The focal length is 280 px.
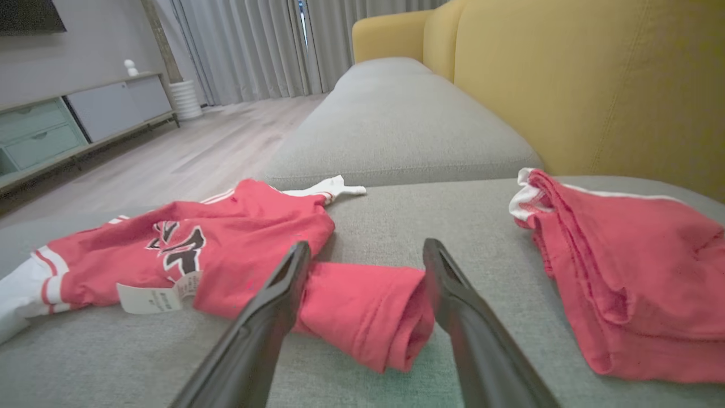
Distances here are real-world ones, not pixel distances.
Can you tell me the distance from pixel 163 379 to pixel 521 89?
77.1 centimetres

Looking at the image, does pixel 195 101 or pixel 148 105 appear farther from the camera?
pixel 195 101

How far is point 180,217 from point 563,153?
1.961 ft

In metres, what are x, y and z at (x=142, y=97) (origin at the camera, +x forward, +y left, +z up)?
(2.192, 1.778, 1.049)

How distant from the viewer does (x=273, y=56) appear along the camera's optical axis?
123.17 inches

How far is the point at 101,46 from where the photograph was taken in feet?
7.17

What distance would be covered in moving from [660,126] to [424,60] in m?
2.06

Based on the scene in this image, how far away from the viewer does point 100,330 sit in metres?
0.20

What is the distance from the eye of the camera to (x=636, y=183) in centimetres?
34.4

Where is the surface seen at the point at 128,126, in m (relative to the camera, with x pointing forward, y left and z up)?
(2.069, 1.780, 0.769)

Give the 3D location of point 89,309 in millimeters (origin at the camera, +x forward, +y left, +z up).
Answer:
(215, 218, -65)

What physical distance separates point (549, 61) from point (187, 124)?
10.126 feet

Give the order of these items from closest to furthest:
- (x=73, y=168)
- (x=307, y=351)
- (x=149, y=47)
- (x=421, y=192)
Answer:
(x=307, y=351)
(x=421, y=192)
(x=73, y=168)
(x=149, y=47)

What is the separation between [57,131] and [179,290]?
234.0 centimetres

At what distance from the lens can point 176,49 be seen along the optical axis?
2956mm

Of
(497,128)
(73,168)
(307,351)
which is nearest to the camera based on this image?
(307,351)

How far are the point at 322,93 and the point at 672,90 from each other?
11.096ft

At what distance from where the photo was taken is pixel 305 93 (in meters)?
3.32

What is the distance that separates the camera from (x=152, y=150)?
6.725ft

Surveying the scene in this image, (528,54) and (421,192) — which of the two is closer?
(421,192)

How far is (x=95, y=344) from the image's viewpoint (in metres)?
0.19

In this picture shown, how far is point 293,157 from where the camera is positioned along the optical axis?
0.57 meters

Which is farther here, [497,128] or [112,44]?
[112,44]
